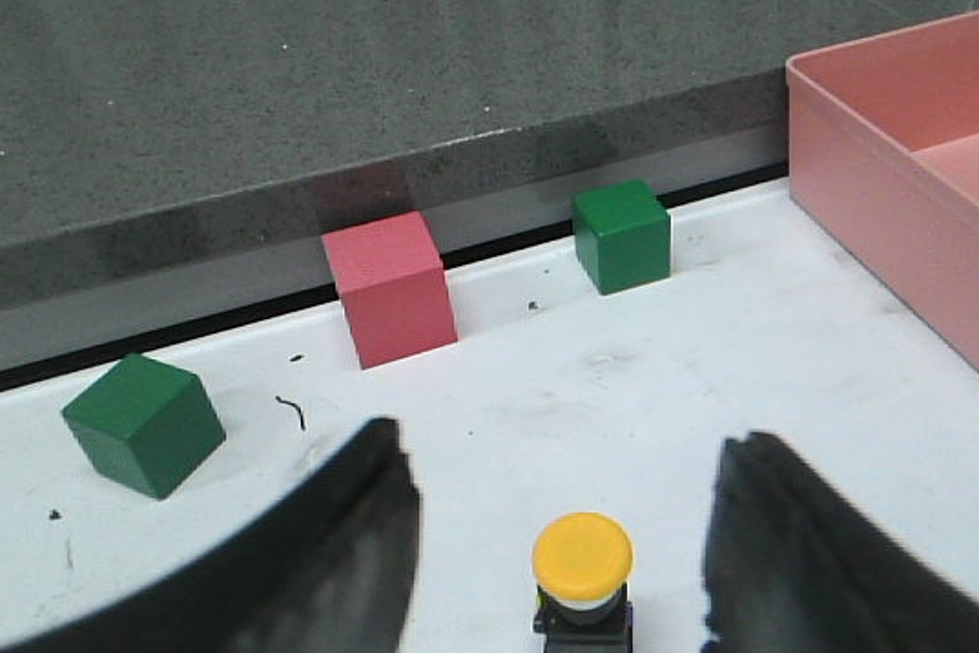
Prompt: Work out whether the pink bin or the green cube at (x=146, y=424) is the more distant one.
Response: The pink bin.

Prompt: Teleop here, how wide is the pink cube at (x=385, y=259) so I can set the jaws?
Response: ~0.058 metres.

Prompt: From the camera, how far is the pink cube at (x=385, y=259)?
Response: ~0.508 metres.

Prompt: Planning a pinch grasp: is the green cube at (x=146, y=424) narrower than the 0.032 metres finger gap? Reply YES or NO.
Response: NO.

